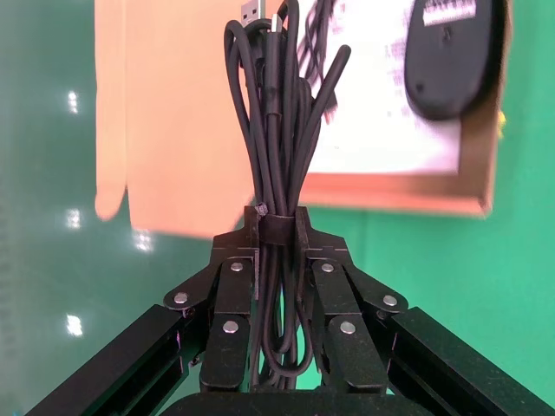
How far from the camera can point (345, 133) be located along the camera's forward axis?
12.65 inches

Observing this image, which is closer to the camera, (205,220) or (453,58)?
(453,58)

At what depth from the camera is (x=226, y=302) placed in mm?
104

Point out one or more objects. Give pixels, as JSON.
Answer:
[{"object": "cable", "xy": [277, 130]}]

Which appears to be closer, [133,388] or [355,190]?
[133,388]

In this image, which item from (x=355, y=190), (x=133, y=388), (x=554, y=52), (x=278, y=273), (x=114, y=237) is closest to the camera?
(x=133, y=388)

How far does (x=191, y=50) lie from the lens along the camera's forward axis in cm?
37.3

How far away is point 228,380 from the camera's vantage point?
0.079m

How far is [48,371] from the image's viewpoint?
662 mm

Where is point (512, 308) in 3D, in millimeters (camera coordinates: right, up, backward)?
(164, -71, -272)

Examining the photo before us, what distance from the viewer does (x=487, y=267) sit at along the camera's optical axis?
0.911 ft

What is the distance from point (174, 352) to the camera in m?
0.099

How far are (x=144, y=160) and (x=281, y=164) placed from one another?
1.026ft

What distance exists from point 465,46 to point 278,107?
0.558 feet

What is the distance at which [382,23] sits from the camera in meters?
0.296

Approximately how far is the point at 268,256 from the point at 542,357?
232mm

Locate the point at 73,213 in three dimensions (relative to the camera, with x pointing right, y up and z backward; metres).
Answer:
(-0.314, -0.009, -0.559)

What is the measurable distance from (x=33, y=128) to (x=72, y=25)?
19.0 cm
